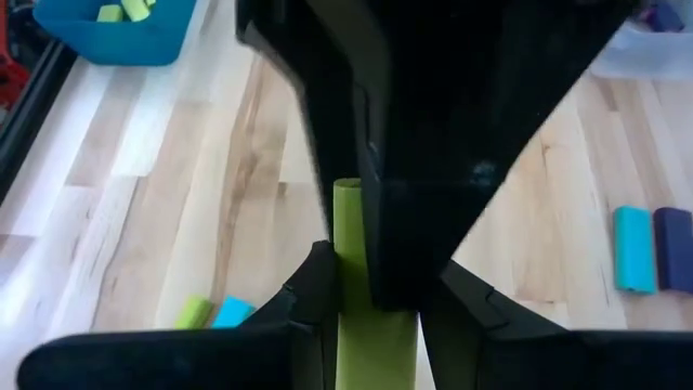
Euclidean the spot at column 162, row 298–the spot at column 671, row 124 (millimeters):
531
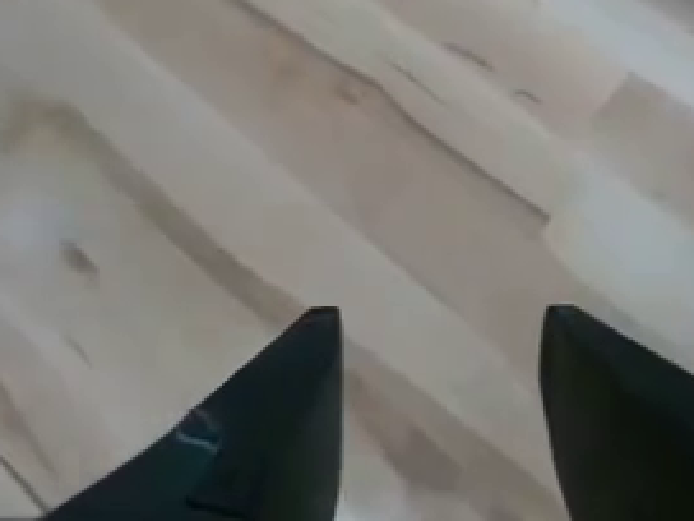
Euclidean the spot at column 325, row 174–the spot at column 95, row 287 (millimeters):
115
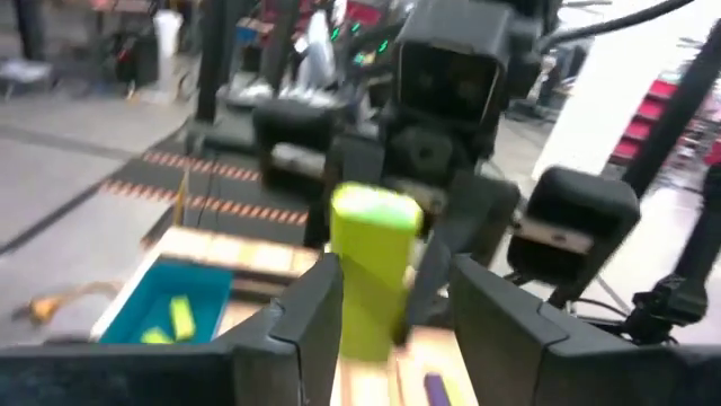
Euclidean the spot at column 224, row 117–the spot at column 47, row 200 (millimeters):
1767
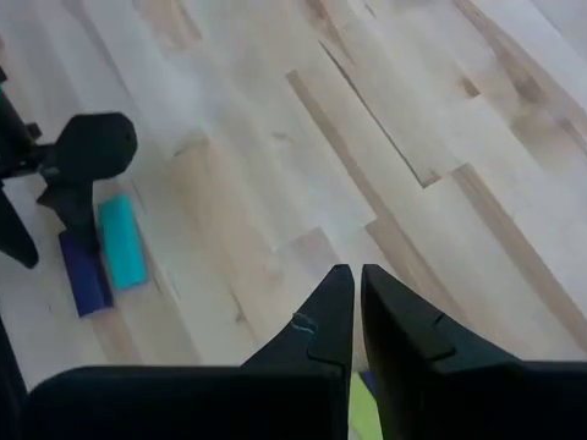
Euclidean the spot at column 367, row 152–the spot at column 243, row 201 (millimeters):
112
